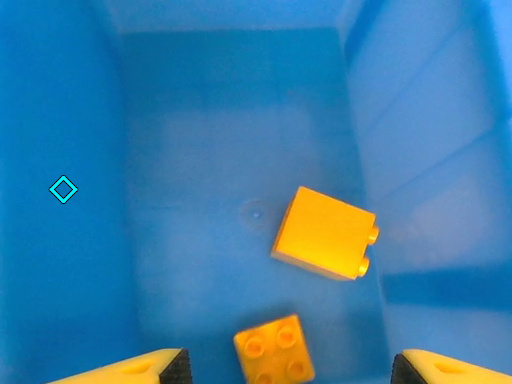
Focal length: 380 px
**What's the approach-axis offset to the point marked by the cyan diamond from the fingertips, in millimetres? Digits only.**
40

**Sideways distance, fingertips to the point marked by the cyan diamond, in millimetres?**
left: 72

